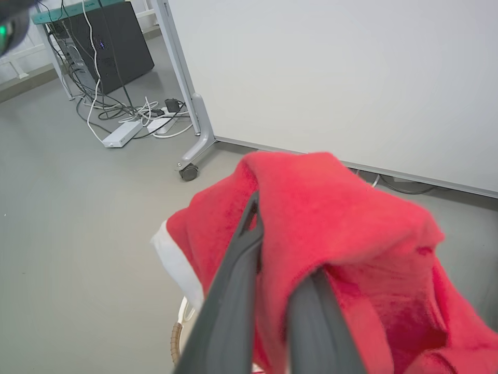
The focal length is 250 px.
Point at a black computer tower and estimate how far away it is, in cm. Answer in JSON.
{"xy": [70, 30], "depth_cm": 134.2}
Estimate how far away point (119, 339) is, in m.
0.537
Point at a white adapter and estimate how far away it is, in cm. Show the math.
Position in the image: (116, 139)
Edge pixels: (107, 147), (140, 121)
Apparent size = √((140 - 107)² + (147 - 121)²) = 42 px
Real size ≈ 19.4 cm
Distance from the camera = focal length × real size / apparent size = 250 × 19.4 / 42 = 115.5 cm
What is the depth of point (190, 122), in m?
1.230
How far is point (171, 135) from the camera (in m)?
1.156
